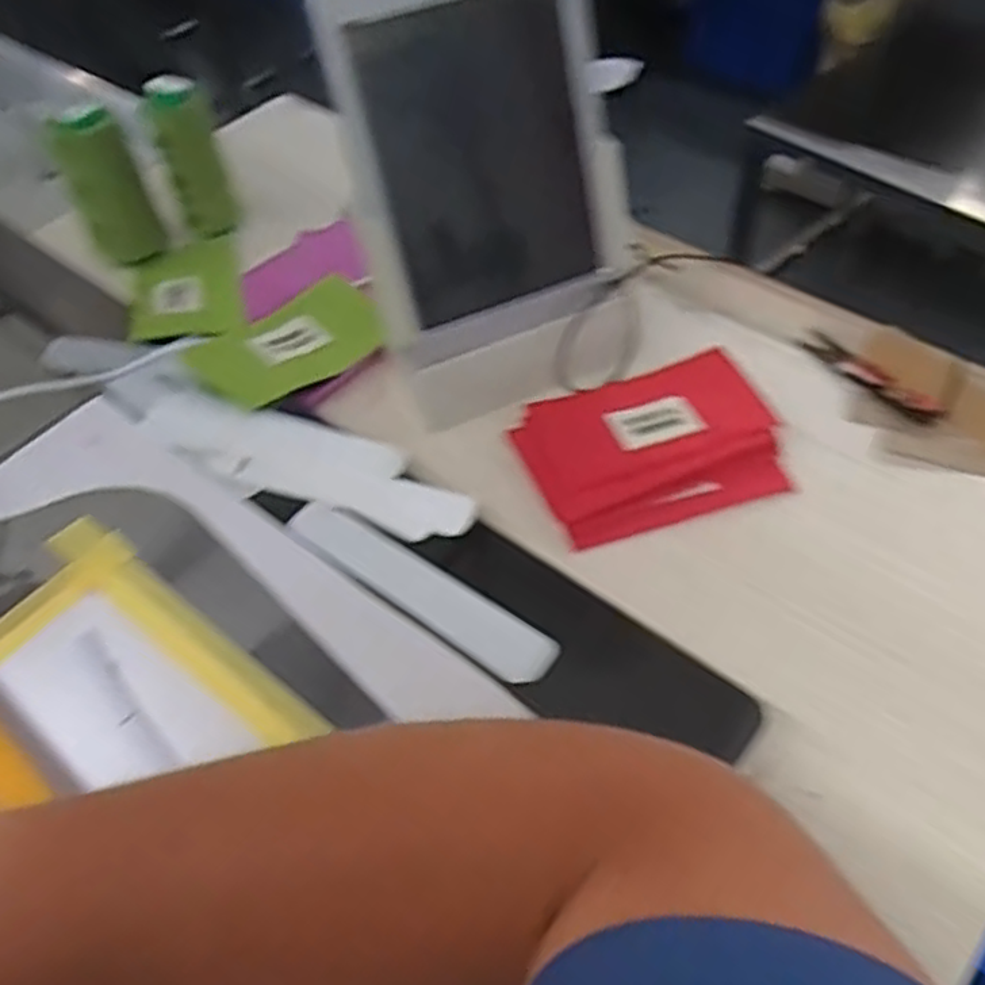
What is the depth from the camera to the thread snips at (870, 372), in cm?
56.2
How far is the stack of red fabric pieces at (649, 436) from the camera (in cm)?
53.5
